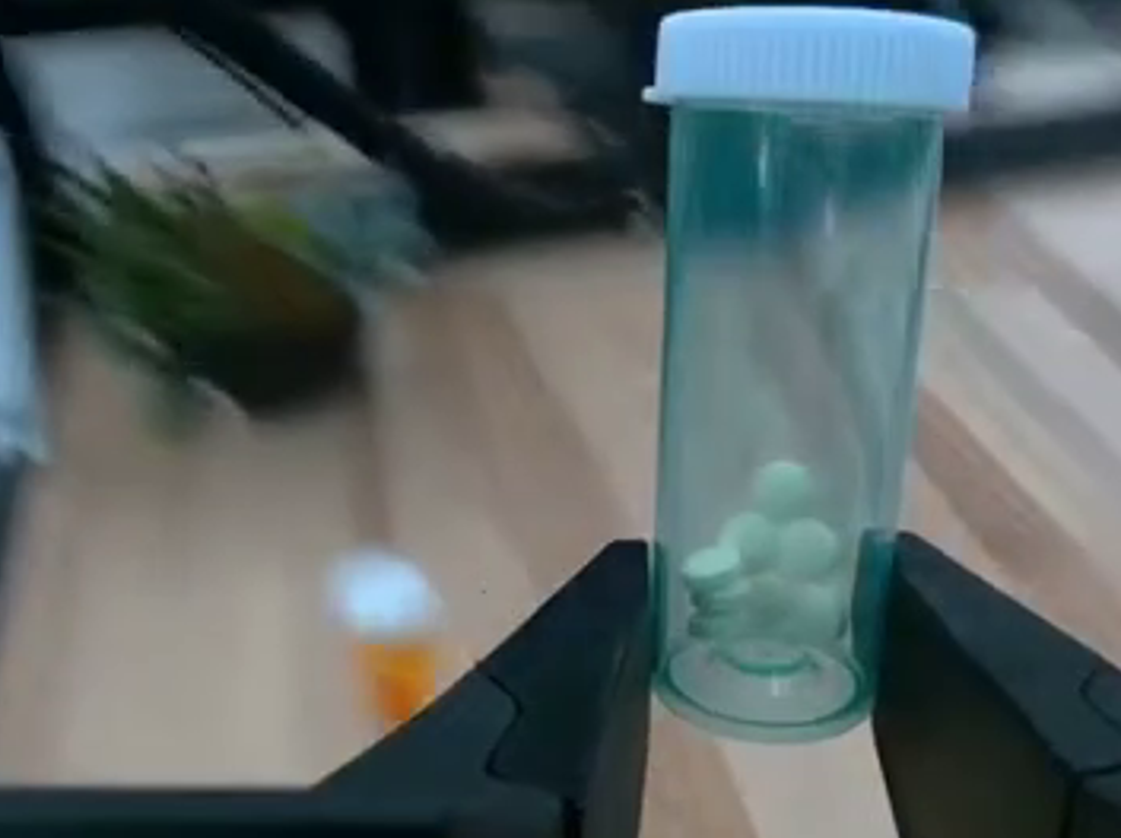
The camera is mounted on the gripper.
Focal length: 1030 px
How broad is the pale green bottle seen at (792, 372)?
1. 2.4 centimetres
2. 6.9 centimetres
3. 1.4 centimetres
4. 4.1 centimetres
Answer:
1
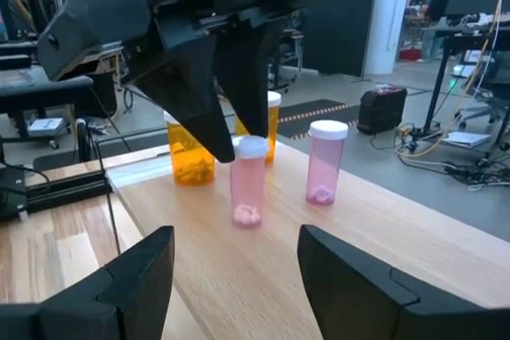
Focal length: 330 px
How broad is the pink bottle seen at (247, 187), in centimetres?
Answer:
2.3 centimetres
